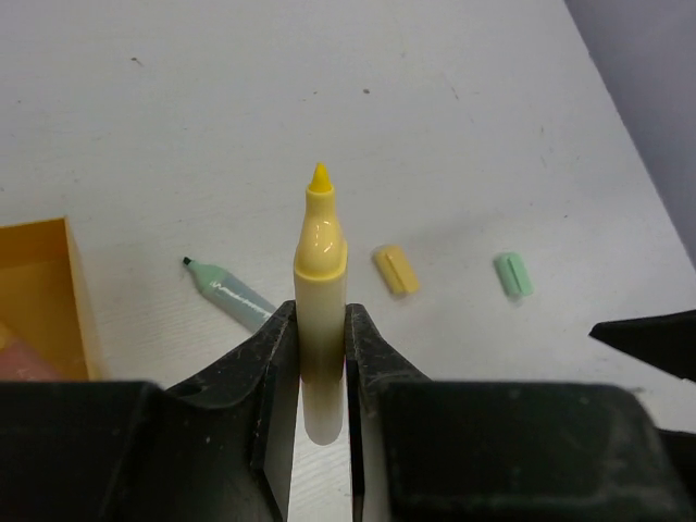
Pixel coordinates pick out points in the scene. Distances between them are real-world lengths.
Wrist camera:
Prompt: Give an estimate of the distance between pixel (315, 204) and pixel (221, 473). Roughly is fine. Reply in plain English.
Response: That's roughly 0.06 metres.

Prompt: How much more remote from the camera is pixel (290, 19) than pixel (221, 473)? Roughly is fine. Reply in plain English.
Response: 0.34 metres more distance.

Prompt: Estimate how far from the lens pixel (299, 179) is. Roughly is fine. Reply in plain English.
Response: It's roughly 0.37 metres from the lens.

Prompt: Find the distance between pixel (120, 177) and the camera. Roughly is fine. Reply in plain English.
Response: That's 0.31 metres.

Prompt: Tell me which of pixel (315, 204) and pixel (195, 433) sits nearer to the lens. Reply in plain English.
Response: Pixel (195, 433) is closer.

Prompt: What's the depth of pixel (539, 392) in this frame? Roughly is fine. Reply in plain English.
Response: It's roughly 0.03 metres from the lens.

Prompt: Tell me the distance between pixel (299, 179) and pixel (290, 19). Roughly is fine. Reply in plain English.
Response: That's roughly 0.17 metres.

